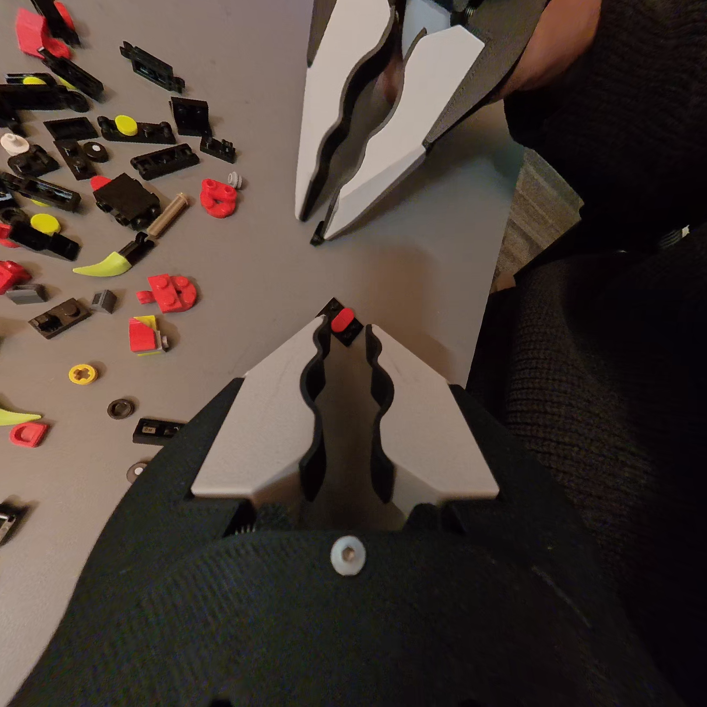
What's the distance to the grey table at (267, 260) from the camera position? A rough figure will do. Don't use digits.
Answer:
one hundred fifty-seven millimetres
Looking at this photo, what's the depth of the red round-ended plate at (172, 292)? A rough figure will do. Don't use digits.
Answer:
one hundred twenty-seven millimetres
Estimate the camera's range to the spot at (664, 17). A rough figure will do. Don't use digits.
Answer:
one hundred seventy-four millimetres
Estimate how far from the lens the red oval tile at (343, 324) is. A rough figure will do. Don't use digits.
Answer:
one hundred sixty-two millimetres
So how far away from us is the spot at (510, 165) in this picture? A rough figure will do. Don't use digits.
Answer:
two hundred eighty-four millimetres
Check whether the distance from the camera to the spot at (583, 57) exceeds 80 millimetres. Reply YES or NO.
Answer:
YES
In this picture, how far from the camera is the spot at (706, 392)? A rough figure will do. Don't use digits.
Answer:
one hundred thirty-three millimetres
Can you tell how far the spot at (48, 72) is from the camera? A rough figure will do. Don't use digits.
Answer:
one hundred thirty millimetres
